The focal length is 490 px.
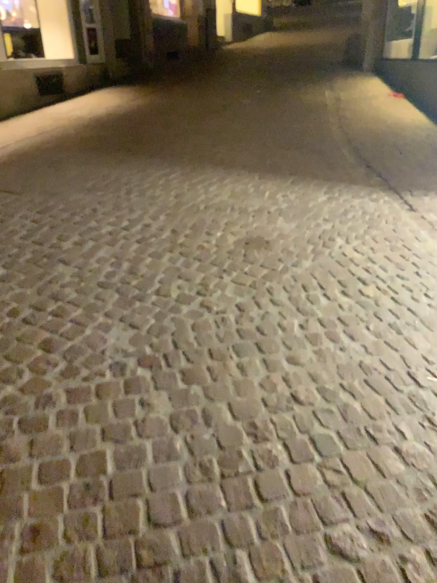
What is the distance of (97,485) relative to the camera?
1425 millimetres

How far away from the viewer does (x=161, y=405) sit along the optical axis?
1.72 meters

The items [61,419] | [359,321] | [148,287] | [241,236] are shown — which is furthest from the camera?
[241,236]

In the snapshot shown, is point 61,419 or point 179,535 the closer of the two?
point 179,535

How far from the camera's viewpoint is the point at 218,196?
3.63m

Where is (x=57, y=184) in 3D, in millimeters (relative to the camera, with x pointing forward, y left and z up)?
(3746, 1231, 771)

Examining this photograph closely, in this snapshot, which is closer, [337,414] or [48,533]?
[48,533]

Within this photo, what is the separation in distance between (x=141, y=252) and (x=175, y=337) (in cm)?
83

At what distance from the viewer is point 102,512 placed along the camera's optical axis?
1354mm

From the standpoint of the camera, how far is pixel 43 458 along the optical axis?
4.91ft

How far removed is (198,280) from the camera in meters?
2.50

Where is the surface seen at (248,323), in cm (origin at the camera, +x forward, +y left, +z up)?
(218, -14, -17)

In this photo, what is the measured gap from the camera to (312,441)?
162cm

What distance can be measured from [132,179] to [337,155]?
2.06m

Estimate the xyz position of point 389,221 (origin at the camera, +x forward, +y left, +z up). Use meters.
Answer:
(3.35, -1.18, 0.44)

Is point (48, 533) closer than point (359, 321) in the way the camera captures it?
Yes

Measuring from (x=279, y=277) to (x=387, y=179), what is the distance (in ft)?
6.89

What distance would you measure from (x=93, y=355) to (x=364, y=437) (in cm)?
105

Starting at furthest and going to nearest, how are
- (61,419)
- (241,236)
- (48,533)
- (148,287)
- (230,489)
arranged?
(241,236) > (148,287) > (61,419) > (230,489) > (48,533)

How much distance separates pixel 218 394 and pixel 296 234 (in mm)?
1558

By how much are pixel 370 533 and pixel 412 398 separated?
62 cm

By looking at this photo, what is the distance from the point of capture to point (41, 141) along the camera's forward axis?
4.98 meters

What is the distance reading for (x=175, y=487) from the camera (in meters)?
1.44
